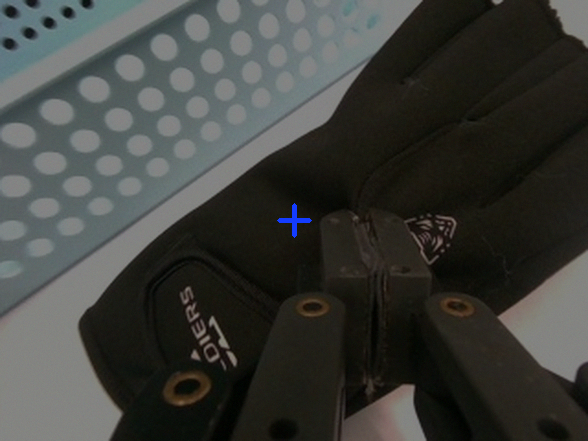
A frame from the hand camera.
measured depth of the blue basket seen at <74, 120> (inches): 6.0
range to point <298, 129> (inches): 8.1
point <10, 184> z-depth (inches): 6.0
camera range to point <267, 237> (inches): 5.8
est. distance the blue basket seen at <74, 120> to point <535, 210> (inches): 6.3
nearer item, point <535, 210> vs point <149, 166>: point <535, 210>
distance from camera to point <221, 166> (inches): 8.1
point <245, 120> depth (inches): 7.8
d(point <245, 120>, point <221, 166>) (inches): 1.0
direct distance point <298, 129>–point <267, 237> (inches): 3.1
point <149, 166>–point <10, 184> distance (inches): 2.0
